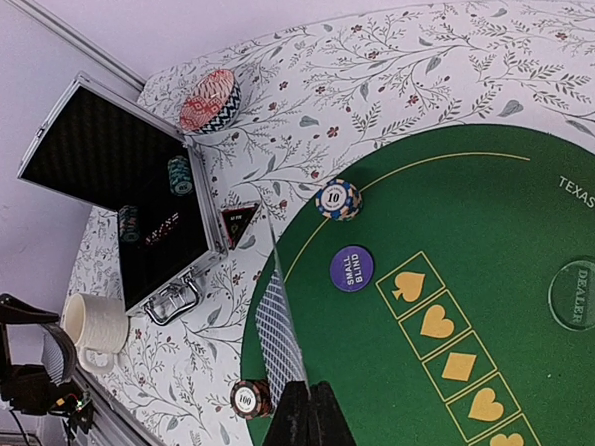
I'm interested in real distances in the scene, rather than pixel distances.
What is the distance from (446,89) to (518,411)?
0.343 m

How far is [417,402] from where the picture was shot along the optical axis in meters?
0.265

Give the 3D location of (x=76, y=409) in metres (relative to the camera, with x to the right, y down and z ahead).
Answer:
(-0.431, 0.363, 0.500)

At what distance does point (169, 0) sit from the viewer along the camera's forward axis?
51.8cm

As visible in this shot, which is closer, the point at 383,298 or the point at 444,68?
the point at 383,298

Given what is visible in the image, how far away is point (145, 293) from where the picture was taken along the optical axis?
450mm

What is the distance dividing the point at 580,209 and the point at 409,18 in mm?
348

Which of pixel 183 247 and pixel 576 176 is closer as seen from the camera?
pixel 576 176

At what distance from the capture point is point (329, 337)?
1.082ft

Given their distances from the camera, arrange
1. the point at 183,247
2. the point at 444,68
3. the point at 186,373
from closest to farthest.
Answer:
the point at 444,68 < the point at 186,373 < the point at 183,247

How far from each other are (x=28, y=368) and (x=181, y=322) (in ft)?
0.726

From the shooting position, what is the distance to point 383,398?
282 mm

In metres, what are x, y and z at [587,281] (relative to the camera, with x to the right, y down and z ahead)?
(0.247, 0.051, 0.215)

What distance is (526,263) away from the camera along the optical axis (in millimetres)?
254

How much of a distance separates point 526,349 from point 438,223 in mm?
146

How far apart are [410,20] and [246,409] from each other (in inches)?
20.84

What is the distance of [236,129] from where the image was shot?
1.692 ft

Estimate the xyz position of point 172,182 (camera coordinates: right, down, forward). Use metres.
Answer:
(-0.187, -0.060, 0.485)

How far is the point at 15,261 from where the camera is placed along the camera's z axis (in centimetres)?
61.4

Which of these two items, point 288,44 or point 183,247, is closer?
point 183,247

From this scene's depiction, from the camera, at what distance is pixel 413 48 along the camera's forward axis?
393 millimetres

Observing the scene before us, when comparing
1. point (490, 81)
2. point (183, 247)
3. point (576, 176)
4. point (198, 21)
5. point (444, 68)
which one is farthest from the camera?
point (198, 21)

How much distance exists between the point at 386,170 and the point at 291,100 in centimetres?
19.8
